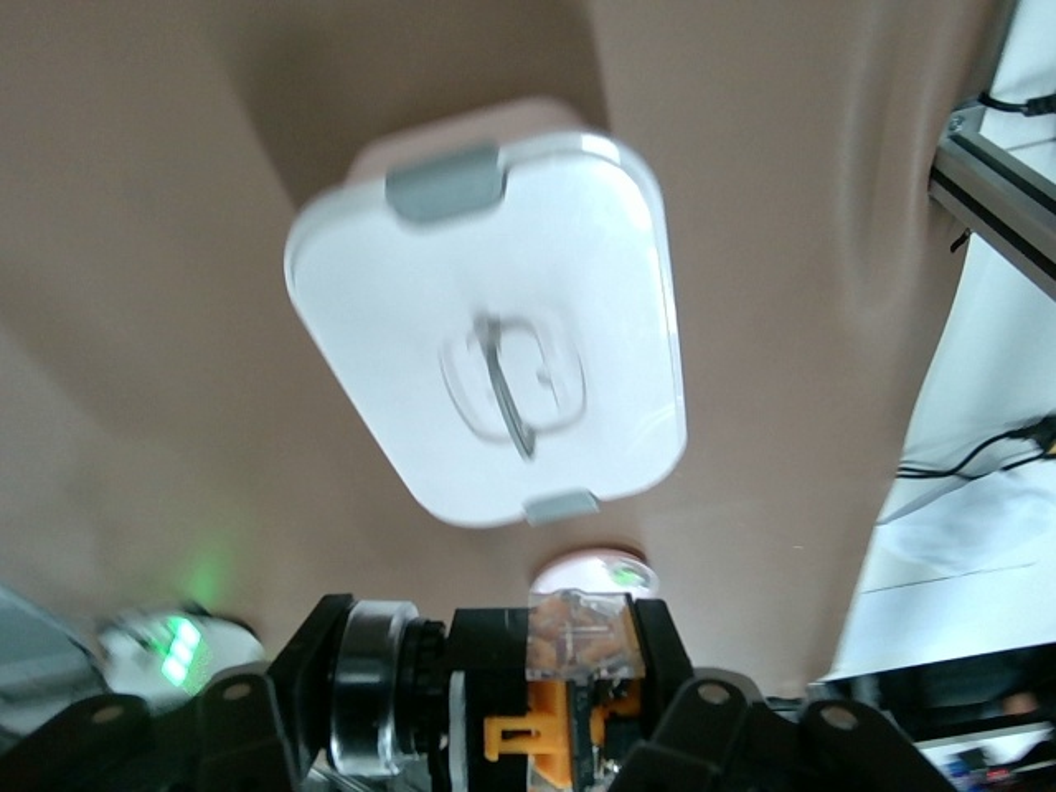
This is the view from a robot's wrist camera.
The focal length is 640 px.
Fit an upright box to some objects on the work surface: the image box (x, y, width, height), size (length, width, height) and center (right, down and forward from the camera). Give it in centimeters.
- white plastic storage container: [285, 101, 401, 427]; [32.6, 23.3, 15.8]; [-1.6, -6.4, 51.2] cm

